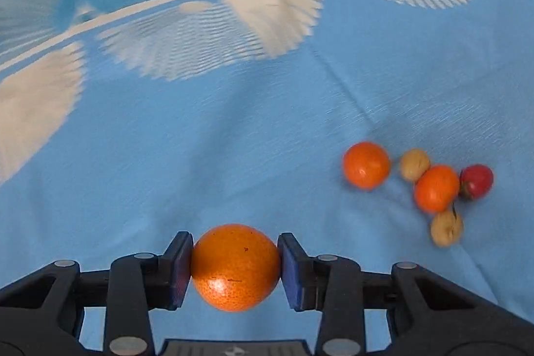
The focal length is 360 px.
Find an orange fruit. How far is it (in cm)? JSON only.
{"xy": [235, 261], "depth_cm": 12.1}
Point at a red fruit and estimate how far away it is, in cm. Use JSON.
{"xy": [476, 178], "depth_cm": 23.6}
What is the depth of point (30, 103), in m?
0.336
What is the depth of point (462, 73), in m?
0.315
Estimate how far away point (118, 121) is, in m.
0.318
